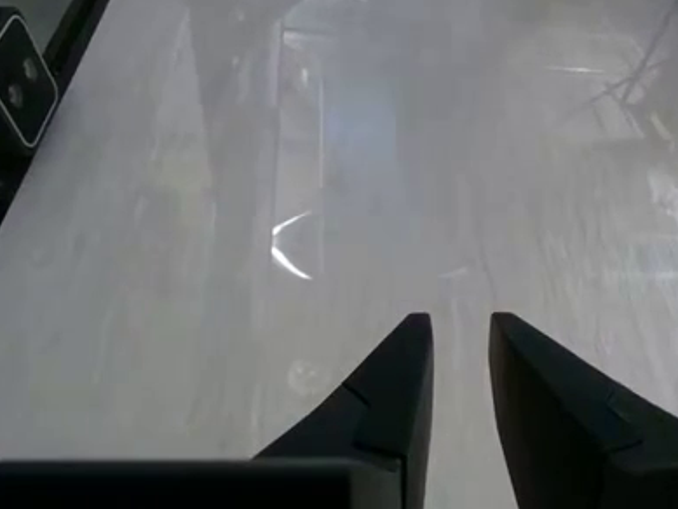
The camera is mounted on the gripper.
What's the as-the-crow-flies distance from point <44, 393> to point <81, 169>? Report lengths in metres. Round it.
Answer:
Best guess: 0.11 metres.
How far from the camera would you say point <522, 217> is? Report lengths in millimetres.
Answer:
Somewhere near 270 millimetres.
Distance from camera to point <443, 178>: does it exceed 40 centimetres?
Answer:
no
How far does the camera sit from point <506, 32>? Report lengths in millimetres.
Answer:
Its depth is about 377 millimetres.
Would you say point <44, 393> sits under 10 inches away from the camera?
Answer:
yes
